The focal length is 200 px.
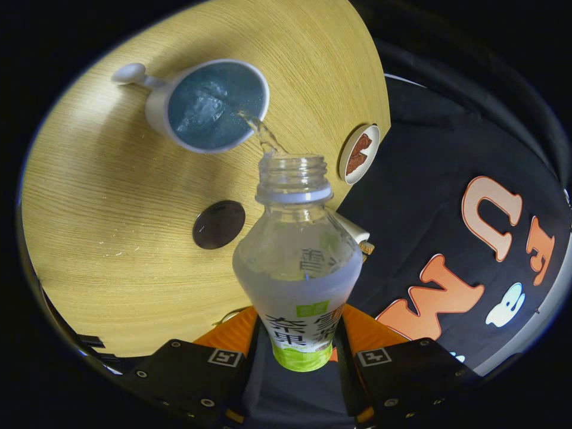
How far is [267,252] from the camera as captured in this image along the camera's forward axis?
0.080 m

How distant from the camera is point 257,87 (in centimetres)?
16.4

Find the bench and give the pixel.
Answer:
(112,238)

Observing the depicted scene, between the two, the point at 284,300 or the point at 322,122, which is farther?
the point at 322,122

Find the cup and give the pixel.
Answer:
[208,106]

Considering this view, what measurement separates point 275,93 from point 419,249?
25.15 inches

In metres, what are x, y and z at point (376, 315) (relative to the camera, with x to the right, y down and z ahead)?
(0.302, 0.396, 0.530)

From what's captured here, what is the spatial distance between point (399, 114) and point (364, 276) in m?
0.813

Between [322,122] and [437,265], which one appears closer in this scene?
[322,122]

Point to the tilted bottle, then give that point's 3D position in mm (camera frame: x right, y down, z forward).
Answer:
[298, 261], at (5, 21, 75)

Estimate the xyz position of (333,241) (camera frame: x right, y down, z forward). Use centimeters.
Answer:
(2.1, 1.3, 8.2)

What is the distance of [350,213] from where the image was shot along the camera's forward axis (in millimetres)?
683

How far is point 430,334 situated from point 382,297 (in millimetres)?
273

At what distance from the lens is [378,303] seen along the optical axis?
1.778ft

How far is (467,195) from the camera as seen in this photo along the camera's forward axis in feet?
1.531

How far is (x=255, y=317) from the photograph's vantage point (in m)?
0.119

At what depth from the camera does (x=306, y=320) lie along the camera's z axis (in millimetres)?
81

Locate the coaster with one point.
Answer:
[218, 224]

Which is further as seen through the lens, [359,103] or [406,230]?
[406,230]

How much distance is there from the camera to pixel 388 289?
539 mm

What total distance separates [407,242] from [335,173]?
35.5 cm
